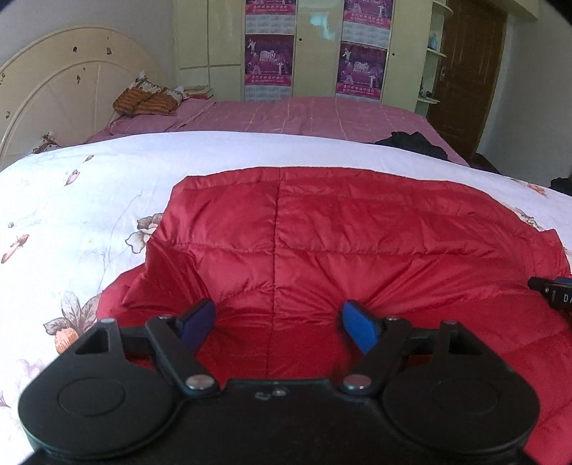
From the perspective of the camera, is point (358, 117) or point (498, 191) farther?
point (358, 117)

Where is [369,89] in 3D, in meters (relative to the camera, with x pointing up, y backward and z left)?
(1.255, -1.831, -0.718)

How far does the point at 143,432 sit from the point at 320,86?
225.9 centimetres

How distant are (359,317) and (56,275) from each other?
0.238 m

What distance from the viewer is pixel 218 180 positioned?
20.2 cm

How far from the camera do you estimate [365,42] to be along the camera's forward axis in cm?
156.0

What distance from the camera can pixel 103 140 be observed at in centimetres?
99.5

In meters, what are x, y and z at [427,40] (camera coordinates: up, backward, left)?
(1.642, -1.444, -1.185)

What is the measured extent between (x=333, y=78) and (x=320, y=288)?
7.096 feet

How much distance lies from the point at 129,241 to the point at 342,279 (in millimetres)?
177

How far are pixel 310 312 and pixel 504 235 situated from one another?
0.190 meters

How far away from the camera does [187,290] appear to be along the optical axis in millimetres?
151

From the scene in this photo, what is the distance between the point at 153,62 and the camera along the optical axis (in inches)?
54.18

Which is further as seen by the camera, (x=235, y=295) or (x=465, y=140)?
(x=465, y=140)

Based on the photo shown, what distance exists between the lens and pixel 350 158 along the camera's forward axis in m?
0.327

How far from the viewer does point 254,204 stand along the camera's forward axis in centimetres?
18.3

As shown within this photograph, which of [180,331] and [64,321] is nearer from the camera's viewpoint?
[180,331]

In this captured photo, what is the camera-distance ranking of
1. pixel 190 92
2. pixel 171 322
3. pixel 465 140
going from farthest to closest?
1. pixel 465 140
2. pixel 190 92
3. pixel 171 322

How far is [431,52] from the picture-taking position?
1.741 metres

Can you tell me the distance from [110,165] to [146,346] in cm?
30.9

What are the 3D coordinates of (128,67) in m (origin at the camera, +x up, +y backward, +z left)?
(1.037, -1.125, 0.908)

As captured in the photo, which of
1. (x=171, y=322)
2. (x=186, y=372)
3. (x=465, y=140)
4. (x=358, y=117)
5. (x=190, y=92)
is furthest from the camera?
(x=465, y=140)

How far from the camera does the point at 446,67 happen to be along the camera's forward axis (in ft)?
6.131
